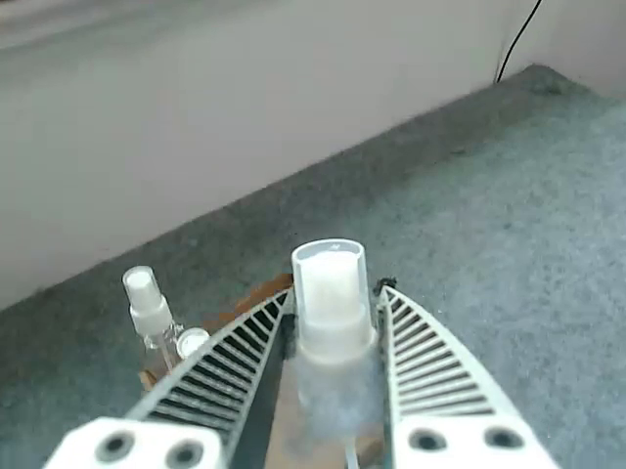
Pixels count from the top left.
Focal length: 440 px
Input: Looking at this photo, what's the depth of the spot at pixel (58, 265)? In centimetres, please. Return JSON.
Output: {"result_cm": 45.3}
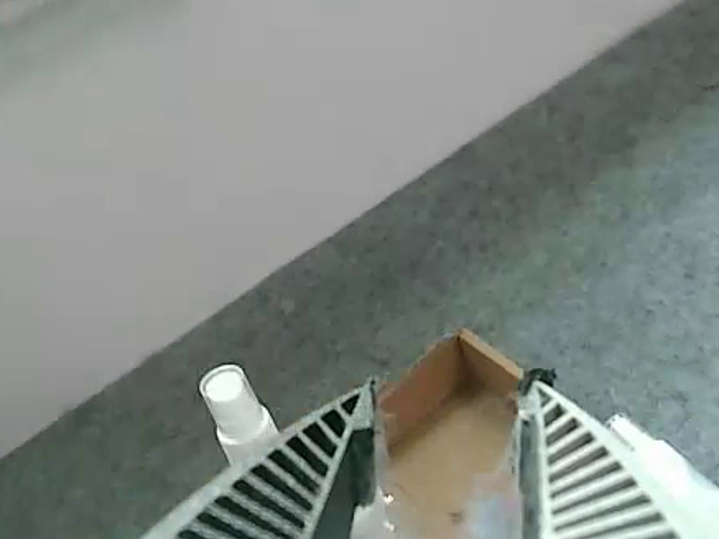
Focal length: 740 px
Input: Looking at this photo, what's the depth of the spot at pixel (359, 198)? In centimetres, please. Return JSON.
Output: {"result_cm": 53.8}
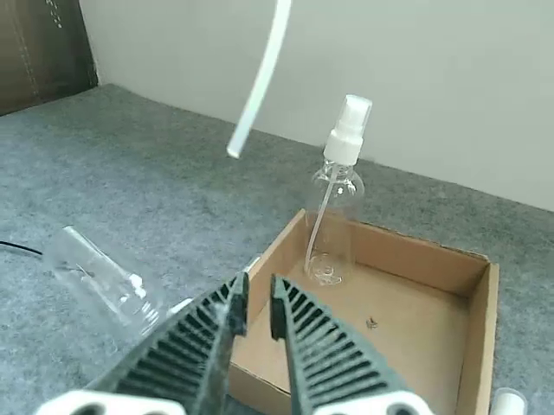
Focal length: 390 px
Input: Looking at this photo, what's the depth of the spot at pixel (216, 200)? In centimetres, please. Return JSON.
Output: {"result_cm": 41.0}
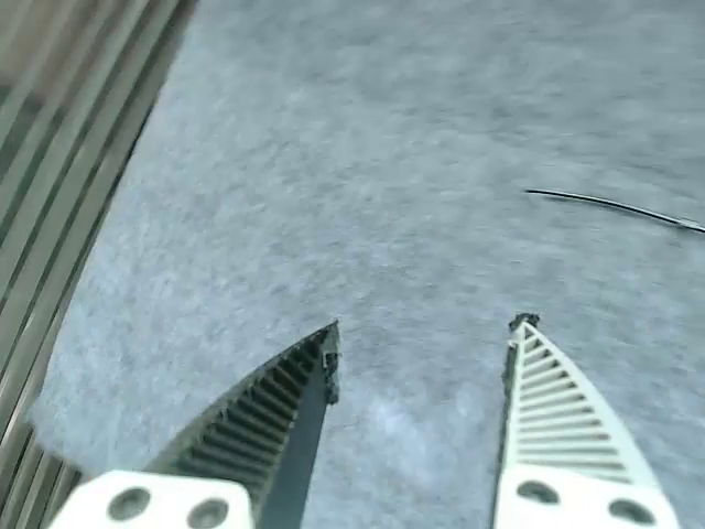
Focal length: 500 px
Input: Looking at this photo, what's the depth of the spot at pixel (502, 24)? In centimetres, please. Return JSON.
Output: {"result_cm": 28.4}
